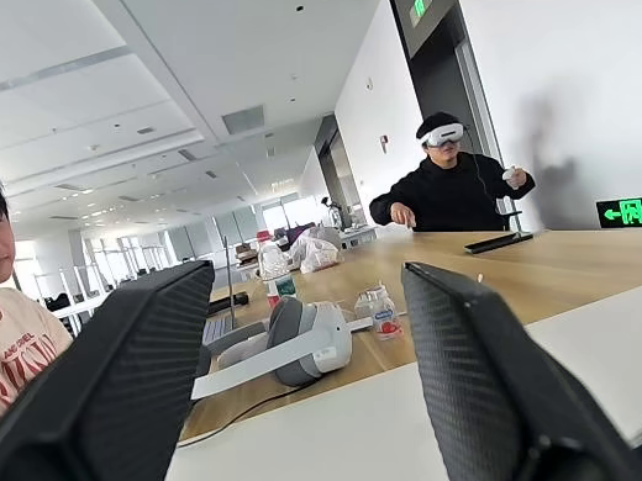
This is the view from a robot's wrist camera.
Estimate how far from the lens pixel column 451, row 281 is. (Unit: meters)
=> Pixel column 451, row 281 sits about 0.076 meters away.
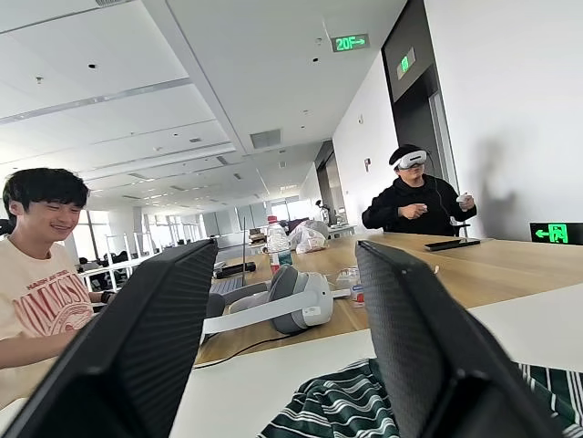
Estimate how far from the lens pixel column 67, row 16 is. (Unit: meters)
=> Pixel column 67, row 16 sits about 1.673 meters away.
